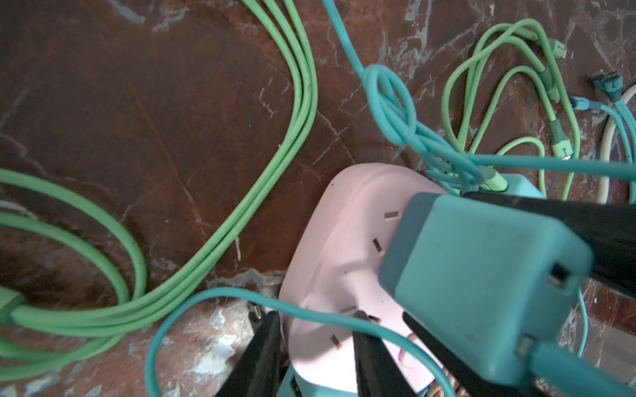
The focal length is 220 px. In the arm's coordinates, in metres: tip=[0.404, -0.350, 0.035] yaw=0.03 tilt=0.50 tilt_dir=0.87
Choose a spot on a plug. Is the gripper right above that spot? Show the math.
Plug: pixel (559, 141)
Going straight down, the gripper lands at: (314, 326)
Gap right in the picture ≈ 0.219 m
Gap up in the picture ≈ 0.083 m
Picture right, in the arm's axes = (cos(yaw), sin(yaw)) = (cos(0.03), sin(0.03)) = (1.000, 0.030)
Picture up, in the arm's axes = (-sin(yaw), cos(yaw)) = (-0.030, 1.000)
Move = gap right × picture right + gap up × picture up = 0.219 × (1.000, 0.030) + 0.083 × (-0.030, 1.000) = (0.217, 0.090) m
Target = tip + move = (0.404, -0.350) + (0.217, 0.090) = (0.621, -0.260) m
Length of the move = √(0.217² + 0.090²) = 0.235 m
Lined up (within 0.02 m)? 0.235 ≥ 0.02, so no
